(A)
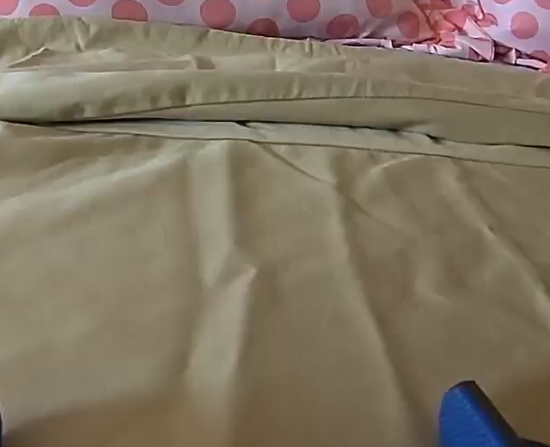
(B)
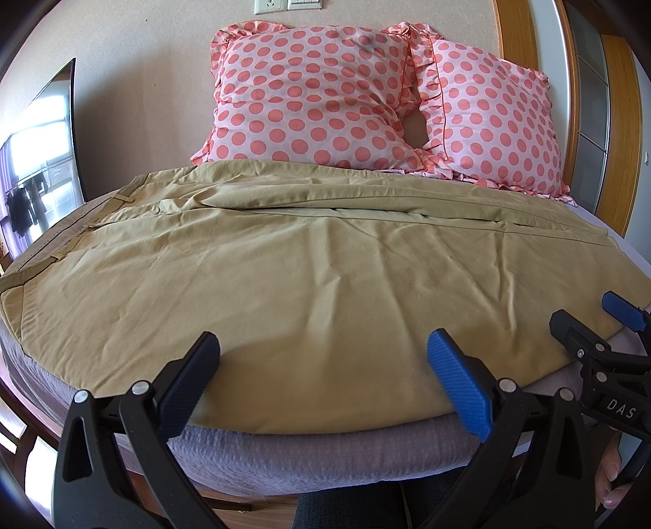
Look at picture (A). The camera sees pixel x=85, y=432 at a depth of 104 mm.
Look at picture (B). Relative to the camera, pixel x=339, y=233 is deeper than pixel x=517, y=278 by 60 mm.
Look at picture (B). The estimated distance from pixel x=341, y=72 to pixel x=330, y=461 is 551 mm.
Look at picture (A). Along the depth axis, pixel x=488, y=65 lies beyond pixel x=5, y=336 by 241 mm.
